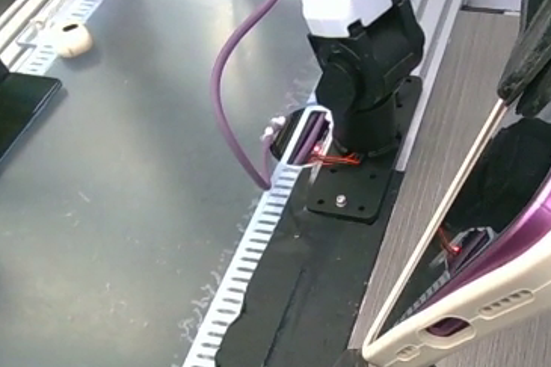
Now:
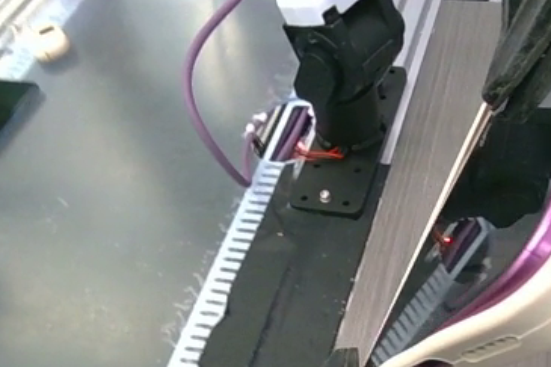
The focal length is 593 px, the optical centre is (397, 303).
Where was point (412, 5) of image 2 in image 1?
[429, 15]
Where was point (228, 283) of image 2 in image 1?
[245, 282]
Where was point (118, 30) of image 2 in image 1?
[140, 30]
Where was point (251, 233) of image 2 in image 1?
[268, 234]
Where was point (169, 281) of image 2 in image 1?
[187, 279]
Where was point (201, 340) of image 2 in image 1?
[218, 337]
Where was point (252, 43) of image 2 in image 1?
[272, 46]
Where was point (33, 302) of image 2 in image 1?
[54, 295]
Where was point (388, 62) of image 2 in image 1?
[407, 73]
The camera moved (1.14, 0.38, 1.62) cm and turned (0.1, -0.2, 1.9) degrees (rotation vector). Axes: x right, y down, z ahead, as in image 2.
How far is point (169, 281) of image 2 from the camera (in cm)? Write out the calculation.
Match in image 1: (187, 279)
Lens distortion: small
Without the rotation = (187, 279) rotated by (-0.1, 0.2, -1.9) degrees = (189, 287)
Parallax in x = 189 - 169 = 20 px
Pixels from centre = 189 - 397 = -208 px
Depth = (focal length × move right - pixels from centre × move ahead) / parallax = (593 × 1.14 - (-208) × 1.62) / 20 = (676.02 - (-336.96)) / 20 = 1012.98 / 20 = 50.6 cm
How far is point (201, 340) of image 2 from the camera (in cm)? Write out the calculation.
Match in image 1: (218, 337)
Lens distortion: small
Without the rotation = (218, 337) rotated by (-0.1, 0.2, -1.9) degrees = (221, 344)
Parallax in x = 221 - 201 = 20 px
Pixels from centre = 221 - 397 = -176 px
Depth = (focal length × move right - pixels from centre × move ahead) / parallax = (593 × 1.14 - (-176) × 1.62) / 20 = (676.02 - (-285.12)) / 20 = 961.14 / 20 = 48.1 cm
